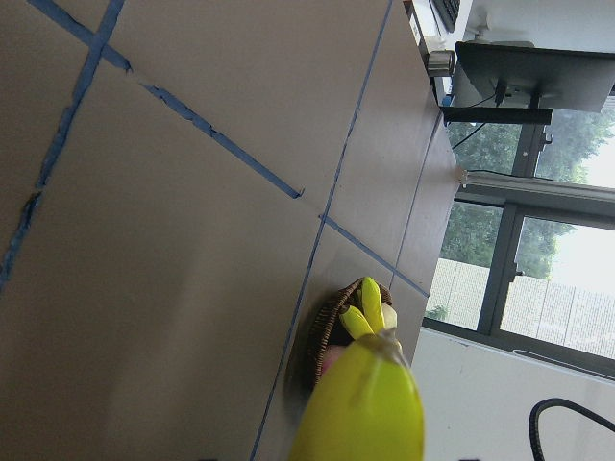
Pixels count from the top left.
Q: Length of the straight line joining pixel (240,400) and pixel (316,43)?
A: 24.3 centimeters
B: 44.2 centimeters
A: B
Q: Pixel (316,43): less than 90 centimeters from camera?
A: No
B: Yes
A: B
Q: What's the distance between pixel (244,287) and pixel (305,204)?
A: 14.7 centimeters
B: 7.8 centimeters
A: A
